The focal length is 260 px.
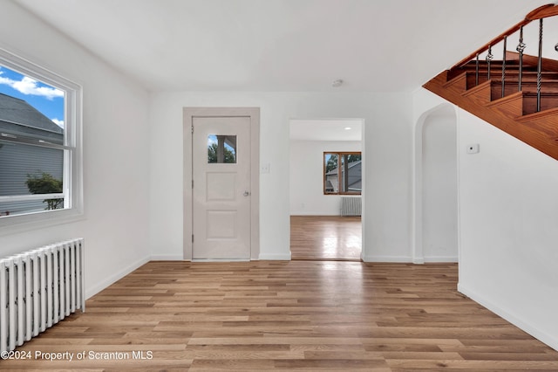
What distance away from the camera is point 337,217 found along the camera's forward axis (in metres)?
8.56

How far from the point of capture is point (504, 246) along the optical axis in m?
2.28

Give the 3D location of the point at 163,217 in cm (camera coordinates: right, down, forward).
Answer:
(-172, 47, 385)

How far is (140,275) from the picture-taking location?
3248mm

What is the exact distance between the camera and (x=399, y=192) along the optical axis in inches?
151

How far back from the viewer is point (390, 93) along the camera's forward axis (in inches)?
150

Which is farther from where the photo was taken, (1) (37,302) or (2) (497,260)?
(2) (497,260)

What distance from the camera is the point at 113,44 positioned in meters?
2.48

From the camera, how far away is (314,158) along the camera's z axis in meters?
9.09

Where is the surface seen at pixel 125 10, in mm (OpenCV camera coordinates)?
(-1160, -1324, 1955)

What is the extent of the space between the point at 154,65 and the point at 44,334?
2700 mm

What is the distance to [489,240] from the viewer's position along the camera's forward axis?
8.01 ft

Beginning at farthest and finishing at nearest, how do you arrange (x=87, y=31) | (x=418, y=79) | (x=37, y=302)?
(x=418, y=79)
(x=87, y=31)
(x=37, y=302)

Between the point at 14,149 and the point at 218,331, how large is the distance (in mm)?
2086

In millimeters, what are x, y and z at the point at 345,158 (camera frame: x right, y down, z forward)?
(2366, -974, 9203)

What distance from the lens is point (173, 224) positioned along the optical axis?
3859mm

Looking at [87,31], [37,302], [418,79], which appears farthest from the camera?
[418,79]

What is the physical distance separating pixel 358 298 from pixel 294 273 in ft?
3.06

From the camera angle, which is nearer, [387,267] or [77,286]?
[77,286]

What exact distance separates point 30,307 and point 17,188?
2.93ft

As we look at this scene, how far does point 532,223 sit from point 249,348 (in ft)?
7.72

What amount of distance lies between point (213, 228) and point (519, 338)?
3.45 m

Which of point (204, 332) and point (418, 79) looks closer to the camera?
point (204, 332)
